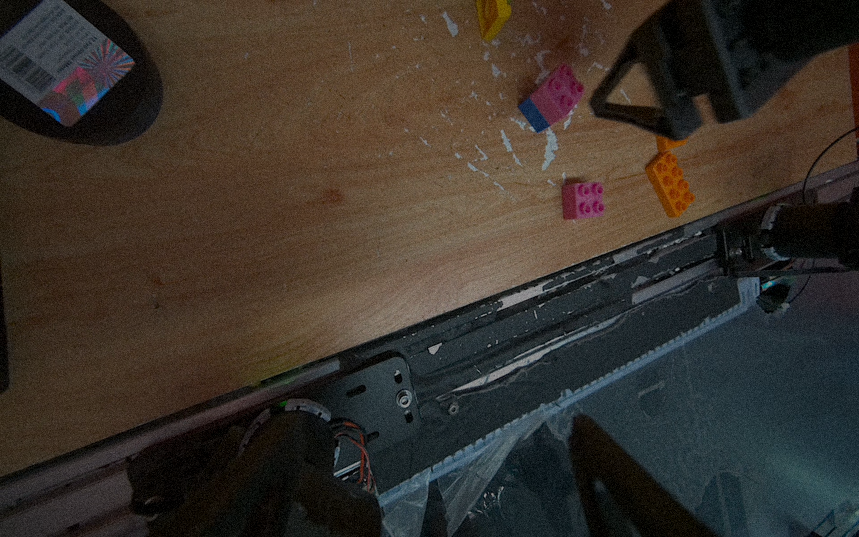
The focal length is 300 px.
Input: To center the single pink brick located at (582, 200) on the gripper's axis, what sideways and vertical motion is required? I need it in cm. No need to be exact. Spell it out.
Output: fourteen centimetres right; one centimetre up
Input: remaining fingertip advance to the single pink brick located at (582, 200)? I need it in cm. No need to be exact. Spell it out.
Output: twenty-two centimetres
